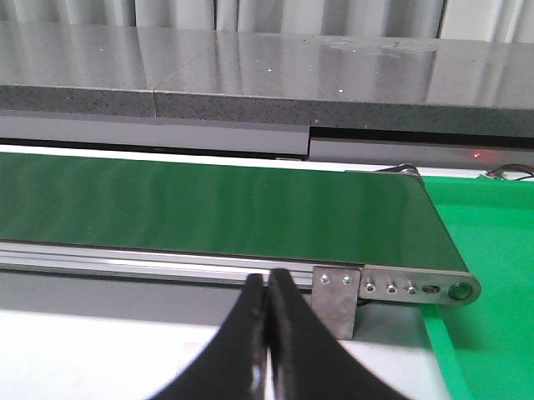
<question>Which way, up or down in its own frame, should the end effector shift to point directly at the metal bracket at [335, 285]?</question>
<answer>Move the gripper down.</answer>
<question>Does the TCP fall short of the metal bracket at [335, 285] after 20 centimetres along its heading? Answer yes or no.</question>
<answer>no</answer>
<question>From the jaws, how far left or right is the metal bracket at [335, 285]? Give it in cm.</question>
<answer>Probably 4.8 centimetres to the right.</answer>
